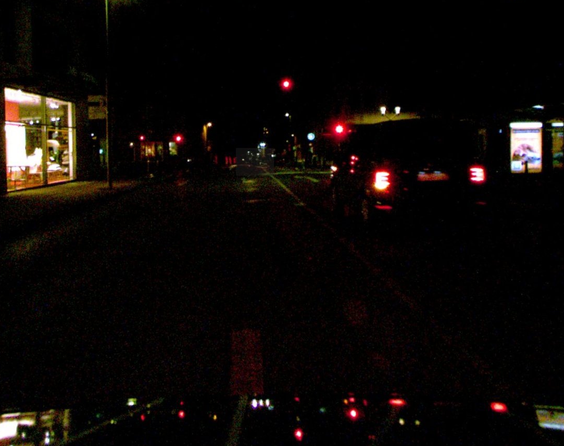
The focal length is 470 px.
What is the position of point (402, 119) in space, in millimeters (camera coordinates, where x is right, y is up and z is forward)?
(9421, 8447, 38027)

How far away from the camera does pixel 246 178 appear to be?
25.4 meters

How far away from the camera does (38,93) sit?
16.6 m

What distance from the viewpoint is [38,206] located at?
42.5 ft

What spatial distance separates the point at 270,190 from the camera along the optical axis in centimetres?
1821

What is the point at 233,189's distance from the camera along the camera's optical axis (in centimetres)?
1877

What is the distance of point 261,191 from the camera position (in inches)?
699

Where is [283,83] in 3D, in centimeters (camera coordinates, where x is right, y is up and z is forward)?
(-7, 1000, 3284)

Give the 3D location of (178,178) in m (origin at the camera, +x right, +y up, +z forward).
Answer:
(-6.15, 2.67, 27.14)

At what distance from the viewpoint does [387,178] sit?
7.49 meters

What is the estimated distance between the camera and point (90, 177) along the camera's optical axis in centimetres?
2220

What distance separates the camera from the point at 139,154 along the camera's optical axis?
51481 millimetres
